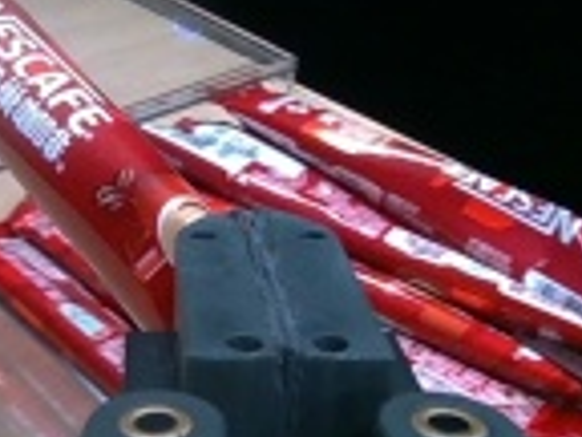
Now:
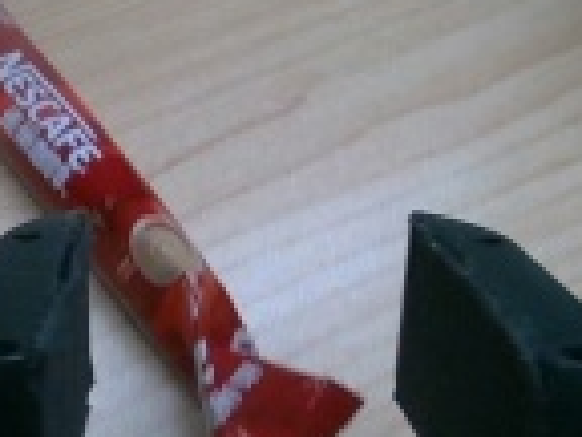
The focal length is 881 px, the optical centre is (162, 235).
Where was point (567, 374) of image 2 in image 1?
on the gripper
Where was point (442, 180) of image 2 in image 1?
out of view
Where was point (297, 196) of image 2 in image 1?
out of view
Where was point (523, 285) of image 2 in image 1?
on the gripper
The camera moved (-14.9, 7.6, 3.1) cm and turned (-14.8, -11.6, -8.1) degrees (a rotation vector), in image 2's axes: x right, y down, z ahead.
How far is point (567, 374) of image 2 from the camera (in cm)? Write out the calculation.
Match in image 1: it moves with the camera, so can't triangulate
Estimated depth: about 7.2 cm
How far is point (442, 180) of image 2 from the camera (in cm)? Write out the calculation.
Match in image 1: out of view, so can't triangulate
Estimated depth: about 19.7 cm
